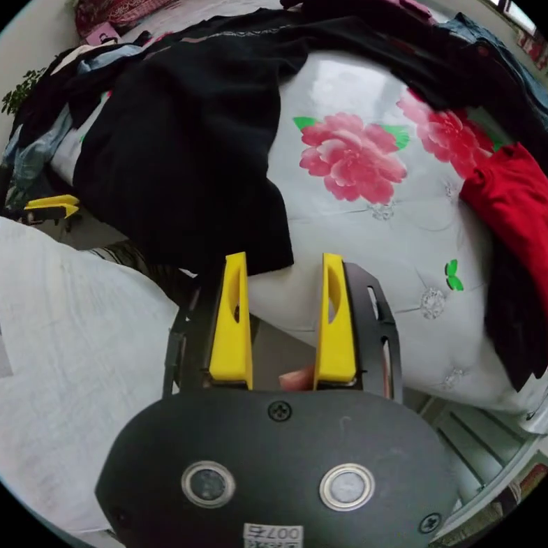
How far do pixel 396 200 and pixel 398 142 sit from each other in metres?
0.10

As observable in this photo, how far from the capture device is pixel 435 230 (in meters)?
0.21

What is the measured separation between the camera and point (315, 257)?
229 mm

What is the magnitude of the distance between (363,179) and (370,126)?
10.6cm

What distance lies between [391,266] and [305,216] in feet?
0.41

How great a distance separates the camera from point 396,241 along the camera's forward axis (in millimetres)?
218

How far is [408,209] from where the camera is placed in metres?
0.22

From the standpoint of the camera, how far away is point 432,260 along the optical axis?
21.0 centimetres

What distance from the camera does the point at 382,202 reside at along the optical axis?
0.22 meters

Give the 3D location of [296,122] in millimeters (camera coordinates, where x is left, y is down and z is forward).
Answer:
(-35, -228, 242)

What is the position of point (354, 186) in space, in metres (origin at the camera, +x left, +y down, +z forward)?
(-0.107, -0.114, 0.228)

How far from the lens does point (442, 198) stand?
212mm

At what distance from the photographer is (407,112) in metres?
0.22

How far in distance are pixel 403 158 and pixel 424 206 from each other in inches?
3.14

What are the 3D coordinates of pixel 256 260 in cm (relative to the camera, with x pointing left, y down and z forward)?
(2.1, -1.7, 23.5)

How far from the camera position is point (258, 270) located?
0.24 meters

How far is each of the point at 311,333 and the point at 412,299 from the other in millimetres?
135

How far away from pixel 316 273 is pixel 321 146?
179 millimetres
